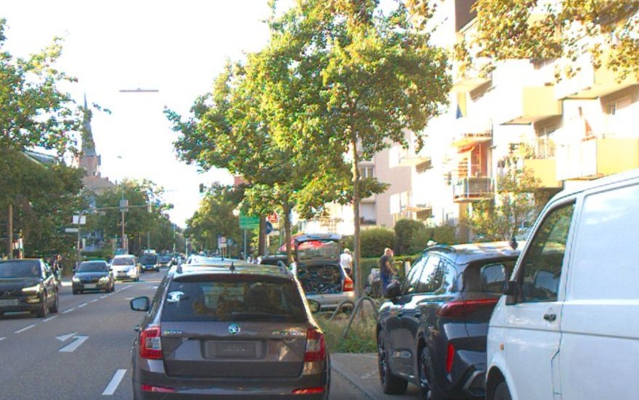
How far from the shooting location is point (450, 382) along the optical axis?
403 inches

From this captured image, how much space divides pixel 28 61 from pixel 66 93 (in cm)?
219

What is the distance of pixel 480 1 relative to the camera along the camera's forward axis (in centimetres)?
1714

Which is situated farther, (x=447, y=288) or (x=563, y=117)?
(x=563, y=117)

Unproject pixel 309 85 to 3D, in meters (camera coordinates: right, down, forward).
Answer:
(-0.19, -1.98, 21.68)

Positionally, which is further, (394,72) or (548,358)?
(394,72)

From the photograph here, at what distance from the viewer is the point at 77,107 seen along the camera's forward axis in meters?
42.2

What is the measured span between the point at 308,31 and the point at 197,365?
13.2 m

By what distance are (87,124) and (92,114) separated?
0.41 meters

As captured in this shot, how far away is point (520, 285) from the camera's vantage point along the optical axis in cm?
799

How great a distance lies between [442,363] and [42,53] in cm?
3687

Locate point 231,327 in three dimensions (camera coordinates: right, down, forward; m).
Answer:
(-0.70, 0.96, 9.36)

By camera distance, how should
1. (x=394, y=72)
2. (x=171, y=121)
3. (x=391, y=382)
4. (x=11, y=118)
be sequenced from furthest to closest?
(x=171, y=121) > (x=11, y=118) > (x=394, y=72) > (x=391, y=382)

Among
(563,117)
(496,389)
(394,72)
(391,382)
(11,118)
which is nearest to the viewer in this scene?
(496,389)

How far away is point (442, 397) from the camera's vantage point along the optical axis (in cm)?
1047

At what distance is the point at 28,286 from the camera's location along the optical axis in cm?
3158

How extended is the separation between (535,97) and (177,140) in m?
16.7

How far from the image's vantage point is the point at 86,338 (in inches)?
866

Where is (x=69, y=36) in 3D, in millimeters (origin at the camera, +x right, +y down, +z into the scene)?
(-9025, -5637, 42333)

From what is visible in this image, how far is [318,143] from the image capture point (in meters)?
22.7

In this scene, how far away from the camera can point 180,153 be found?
2064 inches

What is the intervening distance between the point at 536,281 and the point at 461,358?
7.21ft

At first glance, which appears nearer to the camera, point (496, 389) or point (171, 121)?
point (496, 389)
